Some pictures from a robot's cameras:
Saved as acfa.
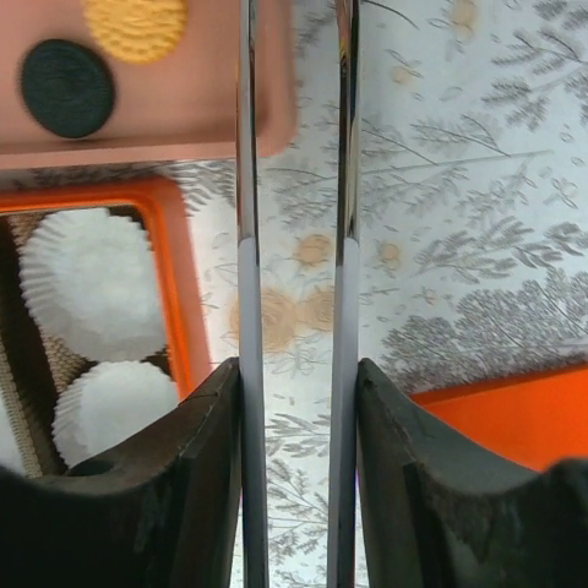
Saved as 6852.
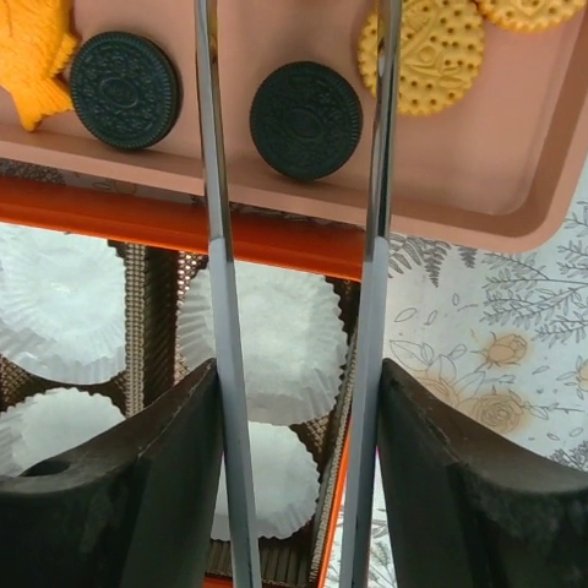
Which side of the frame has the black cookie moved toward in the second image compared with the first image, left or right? right
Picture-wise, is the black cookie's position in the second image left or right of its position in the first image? right
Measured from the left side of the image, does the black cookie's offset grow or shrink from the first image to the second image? grow
